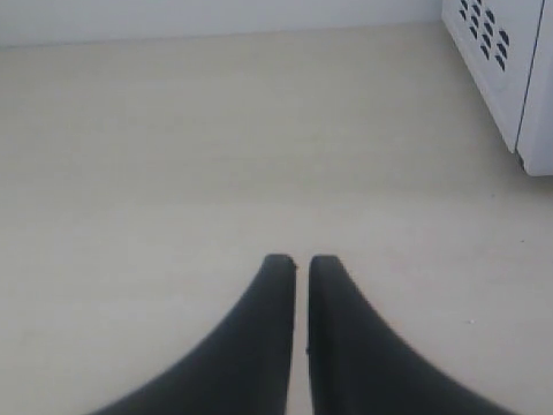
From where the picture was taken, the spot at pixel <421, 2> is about 23.6 inches away.
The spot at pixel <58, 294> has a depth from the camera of 14.4 inches.
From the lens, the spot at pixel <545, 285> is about 12.8 inches away.
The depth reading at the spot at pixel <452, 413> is 2.5 inches.
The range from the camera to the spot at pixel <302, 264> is 4.4 inches.
